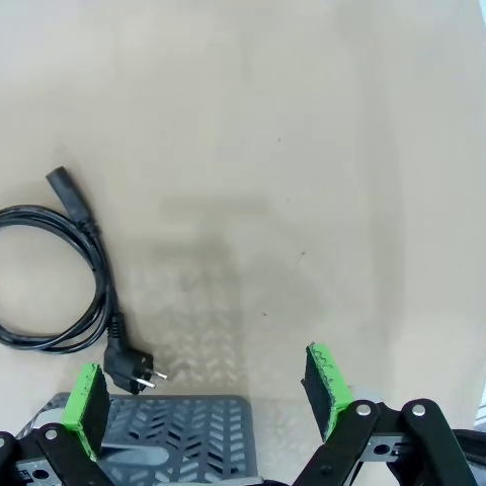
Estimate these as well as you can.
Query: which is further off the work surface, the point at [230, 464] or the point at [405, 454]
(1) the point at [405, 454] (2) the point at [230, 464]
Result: (1) the point at [405, 454]
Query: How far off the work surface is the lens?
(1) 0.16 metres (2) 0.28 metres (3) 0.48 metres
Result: (2) 0.28 metres
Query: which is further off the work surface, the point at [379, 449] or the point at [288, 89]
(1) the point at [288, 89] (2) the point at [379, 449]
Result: (2) the point at [379, 449]
